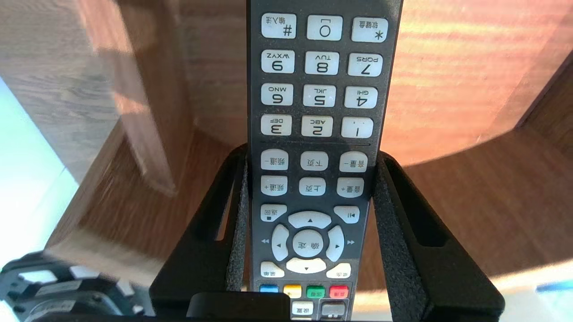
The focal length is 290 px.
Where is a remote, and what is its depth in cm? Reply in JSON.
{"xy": [321, 43], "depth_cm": 10.3}
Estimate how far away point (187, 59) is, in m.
0.17
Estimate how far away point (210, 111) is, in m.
0.20
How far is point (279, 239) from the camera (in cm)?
12.6
